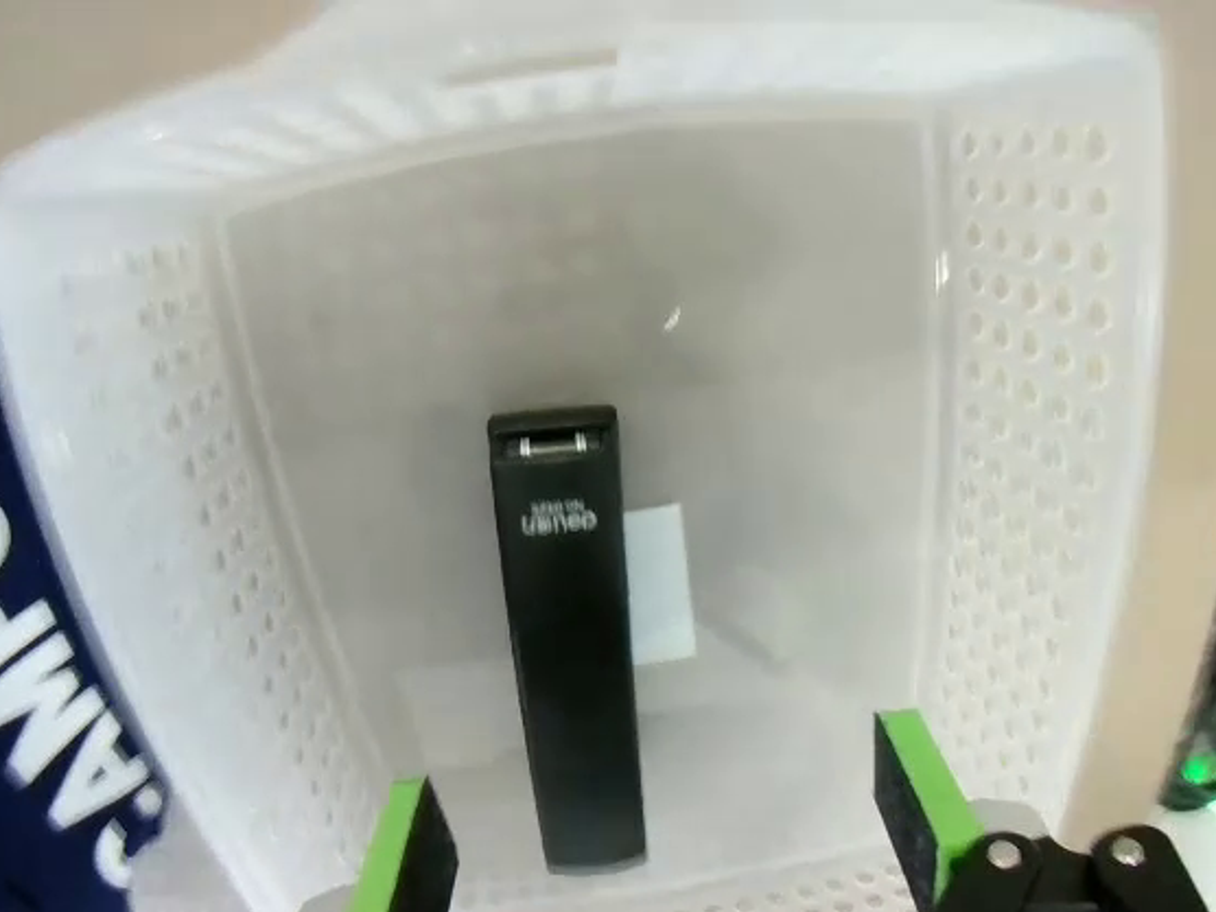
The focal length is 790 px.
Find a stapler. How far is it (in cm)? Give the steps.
Location: (571, 635)
Endpoints: (512, 644), (630, 636)
Apparent span = √((630 - 512)² + (644 - 636)²) = 118 px
Real span ≈ 2.7 cm
Depth = focal length × real span / apparent span = 790 × 2.7 / 118 = 18.1 cm
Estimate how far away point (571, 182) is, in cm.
17.4
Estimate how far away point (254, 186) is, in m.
0.161
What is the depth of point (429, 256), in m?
0.178
